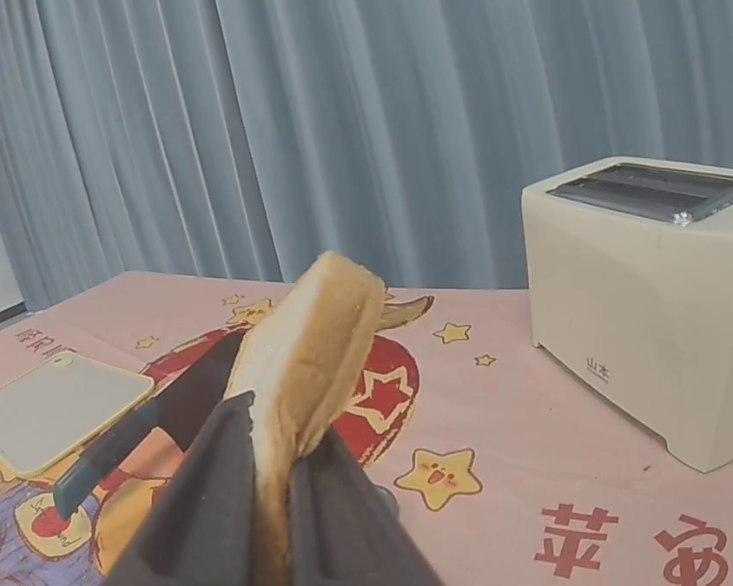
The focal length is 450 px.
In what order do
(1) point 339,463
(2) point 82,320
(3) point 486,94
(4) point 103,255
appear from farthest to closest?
(4) point 103,255 > (3) point 486,94 > (2) point 82,320 > (1) point 339,463

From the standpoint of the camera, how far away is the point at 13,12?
1625 mm

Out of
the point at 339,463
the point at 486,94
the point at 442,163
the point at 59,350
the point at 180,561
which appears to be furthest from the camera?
the point at 442,163

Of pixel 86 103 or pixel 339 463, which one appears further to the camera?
pixel 86 103

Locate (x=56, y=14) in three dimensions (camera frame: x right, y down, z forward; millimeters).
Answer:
(-1379, -1204, 1446)

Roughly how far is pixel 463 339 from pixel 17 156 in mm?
2917

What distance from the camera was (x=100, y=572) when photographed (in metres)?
0.279

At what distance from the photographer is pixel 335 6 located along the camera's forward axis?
0.960 metres

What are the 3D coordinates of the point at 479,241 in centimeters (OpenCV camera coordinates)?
(26.4, -11.2, 105.7)

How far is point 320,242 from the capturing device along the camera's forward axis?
130.5 centimetres

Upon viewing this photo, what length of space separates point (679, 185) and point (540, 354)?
7.98 inches

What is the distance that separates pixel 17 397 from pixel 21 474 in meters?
0.195

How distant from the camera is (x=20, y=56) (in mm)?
1747

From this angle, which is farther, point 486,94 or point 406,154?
point 406,154

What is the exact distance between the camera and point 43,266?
8.458ft

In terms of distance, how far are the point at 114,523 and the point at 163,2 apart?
4.766ft

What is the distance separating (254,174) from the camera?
1.301 m

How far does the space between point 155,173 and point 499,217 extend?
125.8 centimetres

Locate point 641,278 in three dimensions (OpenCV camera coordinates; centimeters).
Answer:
(18.0, -0.2, 28.3)

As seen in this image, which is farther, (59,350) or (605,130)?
(605,130)

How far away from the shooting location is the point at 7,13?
1.668 meters

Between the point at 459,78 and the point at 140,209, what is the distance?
141.0 cm

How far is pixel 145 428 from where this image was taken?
36.3 centimetres
